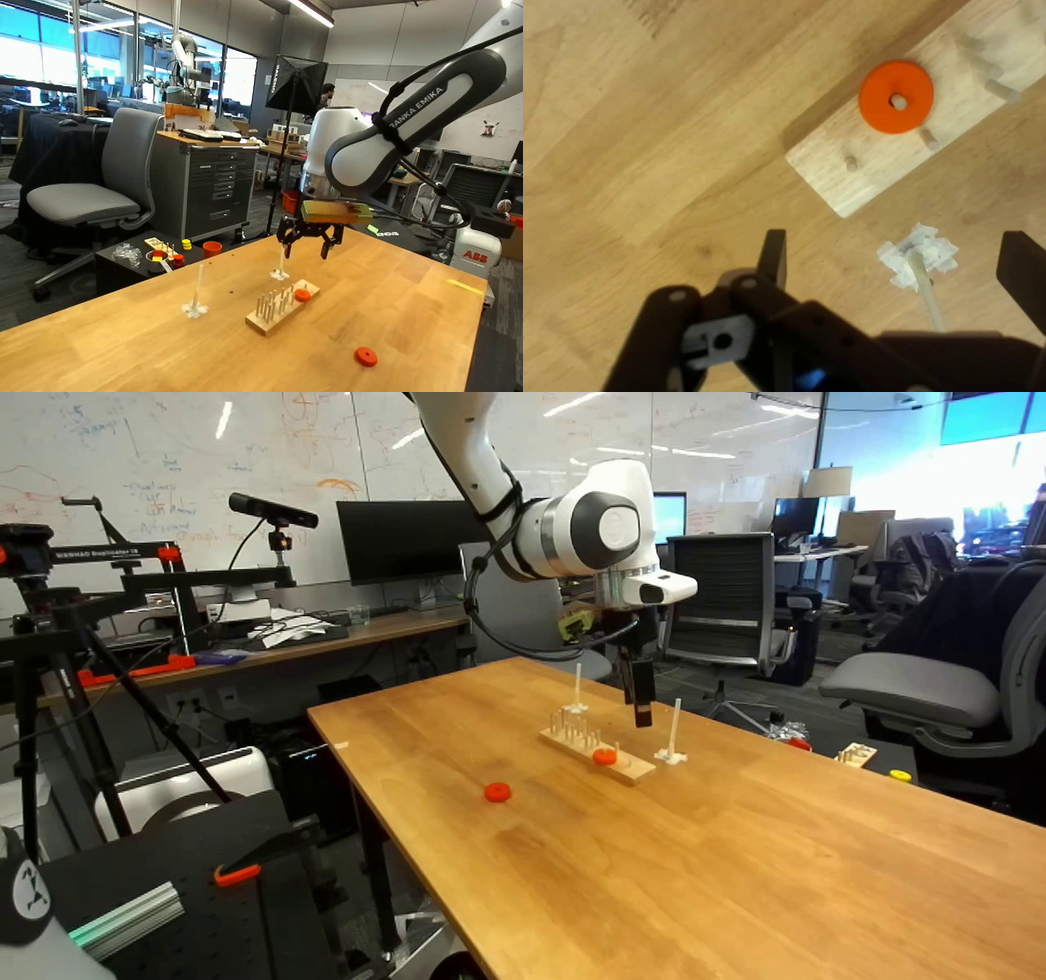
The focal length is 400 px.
point-to-point distance the pale wooden board at (842, 188)–the thin upright stick at (922, 277): 7.9 cm
camera-nearest of the pale wooden board at (842, 188) and point (916, 294): the pale wooden board at (842, 188)
the thin upright stick at (922, 277) depth (from camera): 25.0 cm
depth of point (672, 97): 23.2 cm
farther of point (1009, 238) and point (744, 56): point (744, 56)
